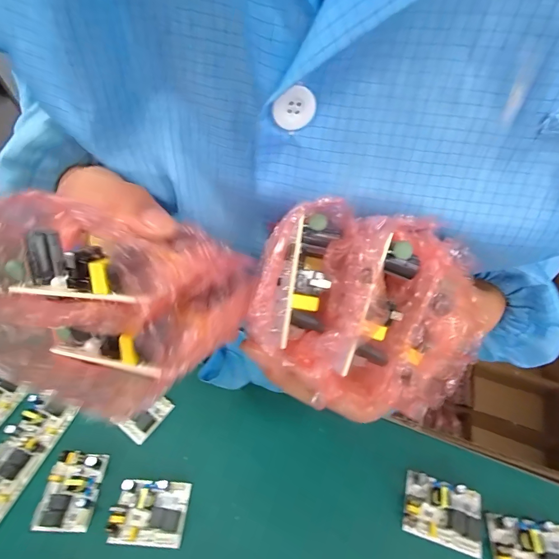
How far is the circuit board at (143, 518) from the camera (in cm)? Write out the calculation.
Endpoints: (109, 513), (186, 513)
Physical span ~ 9.0 cm
Span in pixels = 186 - 109 = 77 px
Focal length ~ 340 px
Depth = focal length * physical span / span in pixels = 340 * 9.0 / 77 = 39.7 cm
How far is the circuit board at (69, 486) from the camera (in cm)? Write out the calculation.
Endpoints: (82, 451), (57, 532)
Physical span ~ 10.2 cm
Span in pixels = sqrt((82 - 57)**2 + (532 - 451)**2) = 85 px
Depth = focal length * physical span / span in pixels = 340 * 10.2 / 85 = 40.8 cm
